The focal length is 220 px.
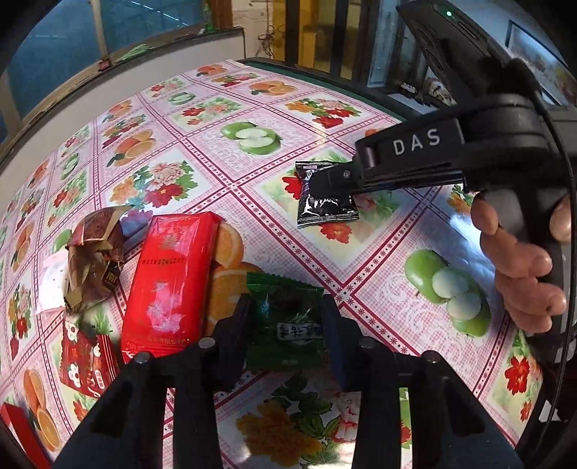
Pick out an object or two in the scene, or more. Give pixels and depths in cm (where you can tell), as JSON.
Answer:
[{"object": "long red packet", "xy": [170, 285], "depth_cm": 11.6}, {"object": "green snack packet", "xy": [285, 321], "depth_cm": 10.6}, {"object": "crumpled brown wrapper", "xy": [96, 260]}, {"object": "small red packet", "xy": [88, 364]}, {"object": "desk", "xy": [379, 253], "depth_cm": 14.9}]

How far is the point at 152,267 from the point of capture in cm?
12.2

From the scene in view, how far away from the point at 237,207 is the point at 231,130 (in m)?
0.127

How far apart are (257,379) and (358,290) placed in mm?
81

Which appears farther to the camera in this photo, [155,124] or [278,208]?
[155,124]

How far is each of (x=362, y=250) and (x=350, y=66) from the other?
171.0 cm

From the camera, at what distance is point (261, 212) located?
0.166m

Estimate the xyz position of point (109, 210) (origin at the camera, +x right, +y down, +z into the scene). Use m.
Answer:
(-0.112, -0.020, 0.105)

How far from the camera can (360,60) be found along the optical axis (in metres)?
1.246

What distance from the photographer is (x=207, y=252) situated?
132 mm

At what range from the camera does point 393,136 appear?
86mm

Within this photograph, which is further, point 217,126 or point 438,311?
point 217,126

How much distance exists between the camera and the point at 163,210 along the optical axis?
166 mm

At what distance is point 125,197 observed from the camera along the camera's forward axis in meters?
0.176

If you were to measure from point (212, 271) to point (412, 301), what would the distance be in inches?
5.32

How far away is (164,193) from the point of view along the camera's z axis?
0.582 feet

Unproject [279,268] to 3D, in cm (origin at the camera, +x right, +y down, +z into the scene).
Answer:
(-0.5, 1.7, 14.2)

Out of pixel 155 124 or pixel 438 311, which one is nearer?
pixel 438 311
